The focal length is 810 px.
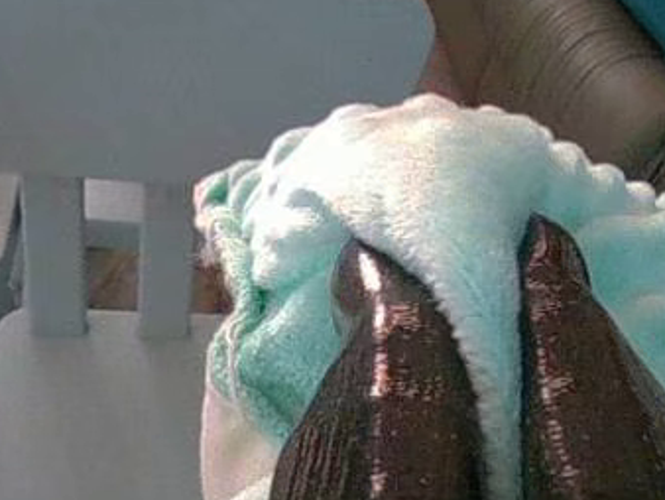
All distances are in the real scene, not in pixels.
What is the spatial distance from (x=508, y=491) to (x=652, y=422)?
0.043 feet

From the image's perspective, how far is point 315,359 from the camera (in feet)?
0.334

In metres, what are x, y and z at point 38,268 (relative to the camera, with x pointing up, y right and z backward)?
(-0.015, -0.243, -0.697)

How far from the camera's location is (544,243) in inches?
3.44

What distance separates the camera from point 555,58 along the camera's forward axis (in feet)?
3.611

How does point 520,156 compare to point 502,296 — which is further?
point 520,156

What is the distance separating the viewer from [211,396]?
124 millimetres

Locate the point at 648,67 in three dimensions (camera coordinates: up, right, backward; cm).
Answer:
(22.7, 39.5, -96.0)

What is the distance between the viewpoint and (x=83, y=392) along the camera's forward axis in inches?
27.67

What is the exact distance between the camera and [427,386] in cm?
6.6

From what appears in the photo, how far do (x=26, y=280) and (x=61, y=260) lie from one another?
3.8 centimetres

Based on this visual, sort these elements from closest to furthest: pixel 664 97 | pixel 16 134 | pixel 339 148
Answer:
pixel 339 148, pixel 16 134, pixel 664 97

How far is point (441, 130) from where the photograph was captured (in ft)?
0.333

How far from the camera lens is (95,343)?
744mm

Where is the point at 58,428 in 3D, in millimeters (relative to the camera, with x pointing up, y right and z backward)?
(-140, -215, -666)

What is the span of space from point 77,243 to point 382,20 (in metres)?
0.314

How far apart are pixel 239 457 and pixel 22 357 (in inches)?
25.92

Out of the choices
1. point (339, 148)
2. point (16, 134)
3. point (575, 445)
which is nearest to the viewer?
point (575, 445)

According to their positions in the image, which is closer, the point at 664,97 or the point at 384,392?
the point at 384,392

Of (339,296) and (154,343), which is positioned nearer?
(339,296)

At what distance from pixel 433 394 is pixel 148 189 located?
61.4cm

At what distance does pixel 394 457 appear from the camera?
0.061m

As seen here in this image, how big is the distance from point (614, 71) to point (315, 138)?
97.1 cm
